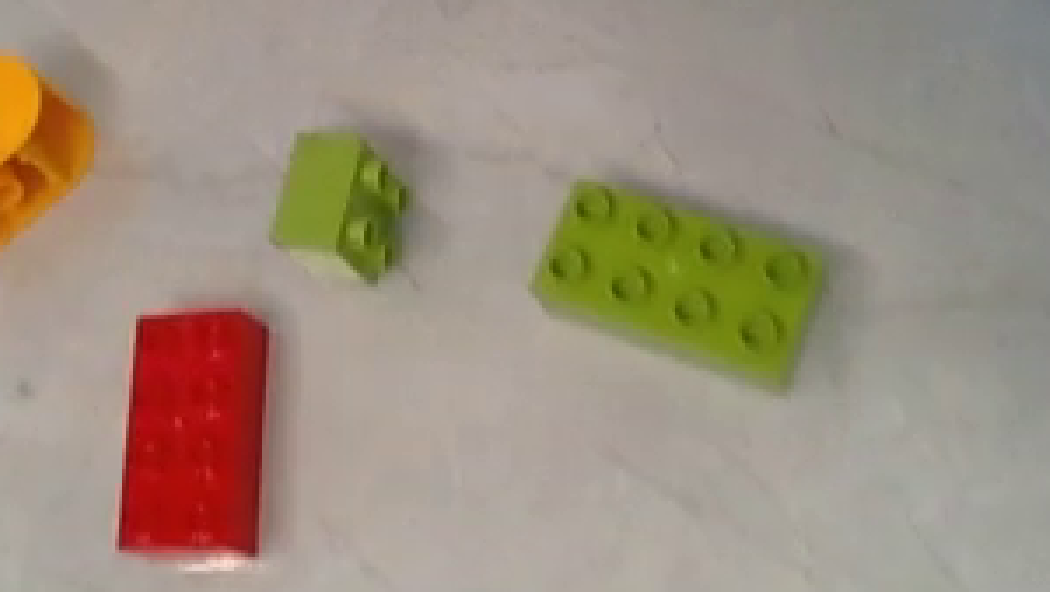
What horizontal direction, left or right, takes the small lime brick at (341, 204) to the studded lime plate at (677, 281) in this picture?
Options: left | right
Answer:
right
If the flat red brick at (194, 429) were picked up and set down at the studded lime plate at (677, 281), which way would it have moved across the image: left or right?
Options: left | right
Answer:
right
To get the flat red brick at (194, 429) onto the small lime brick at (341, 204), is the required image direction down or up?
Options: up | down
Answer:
up
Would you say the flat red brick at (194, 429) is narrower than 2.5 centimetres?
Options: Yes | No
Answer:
No
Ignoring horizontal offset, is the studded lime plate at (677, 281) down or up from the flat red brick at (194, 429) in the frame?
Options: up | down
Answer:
up
